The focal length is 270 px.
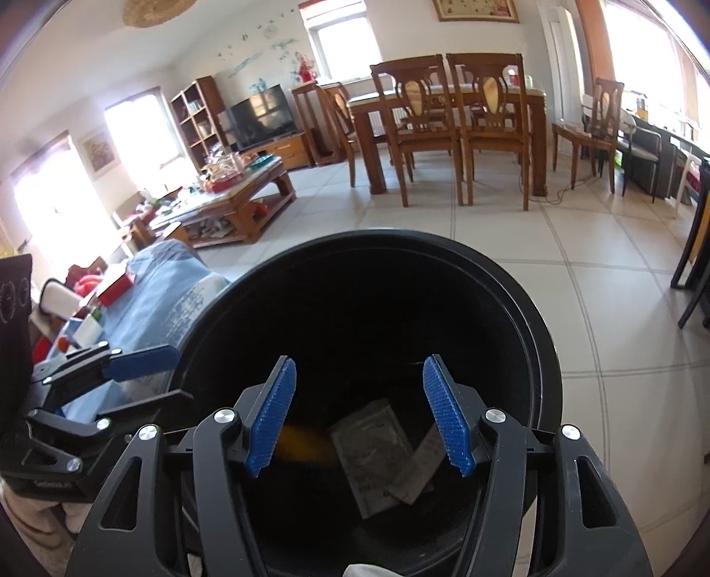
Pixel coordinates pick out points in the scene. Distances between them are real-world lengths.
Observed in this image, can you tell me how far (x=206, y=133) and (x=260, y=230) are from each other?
2739 mm

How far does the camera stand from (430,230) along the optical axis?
1533 mm

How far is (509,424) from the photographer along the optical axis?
0.069 m

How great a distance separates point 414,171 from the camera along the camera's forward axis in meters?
2.266

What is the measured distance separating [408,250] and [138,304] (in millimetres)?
374

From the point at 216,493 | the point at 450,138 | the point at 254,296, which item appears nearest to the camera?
the point at 216,493

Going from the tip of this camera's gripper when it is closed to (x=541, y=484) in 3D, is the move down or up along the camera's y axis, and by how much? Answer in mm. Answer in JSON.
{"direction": "down", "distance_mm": 22}

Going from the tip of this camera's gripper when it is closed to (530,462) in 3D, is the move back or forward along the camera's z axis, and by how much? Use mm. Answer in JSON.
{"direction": "back", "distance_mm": 69}

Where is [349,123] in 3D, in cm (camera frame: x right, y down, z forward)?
(-6.3, -148.3, 201.0)

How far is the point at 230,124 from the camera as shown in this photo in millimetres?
3107

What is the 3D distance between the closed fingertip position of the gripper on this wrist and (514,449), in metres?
0.083

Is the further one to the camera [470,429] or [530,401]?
[530,401]

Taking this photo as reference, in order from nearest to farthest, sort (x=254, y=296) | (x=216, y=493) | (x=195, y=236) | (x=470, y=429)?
(x=216, y=493) < (x=470, y=429) < (x=254, y=296) < (x=195, y=236)

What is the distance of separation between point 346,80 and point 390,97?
2049 mm

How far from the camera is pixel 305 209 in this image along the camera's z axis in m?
2.195

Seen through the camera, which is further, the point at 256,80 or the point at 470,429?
the point at 256,80

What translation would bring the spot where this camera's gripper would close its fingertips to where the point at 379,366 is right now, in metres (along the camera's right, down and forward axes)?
(0.025, 0.042, 0.174)

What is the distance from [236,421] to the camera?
0.071 meters

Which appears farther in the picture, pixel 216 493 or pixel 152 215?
pixel 152 215

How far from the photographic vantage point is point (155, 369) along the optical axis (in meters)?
0.159

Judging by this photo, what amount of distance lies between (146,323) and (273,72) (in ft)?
13.244

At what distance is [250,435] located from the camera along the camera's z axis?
0.070 m

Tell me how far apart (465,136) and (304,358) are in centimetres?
166.0

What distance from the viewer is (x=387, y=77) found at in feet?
8.183

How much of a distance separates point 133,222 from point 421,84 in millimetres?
3151

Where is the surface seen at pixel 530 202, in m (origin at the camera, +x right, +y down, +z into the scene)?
(1.189, -0.649, 1.528)

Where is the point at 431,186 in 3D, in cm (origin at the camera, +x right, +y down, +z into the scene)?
(58.6, -86.6, 196.2)
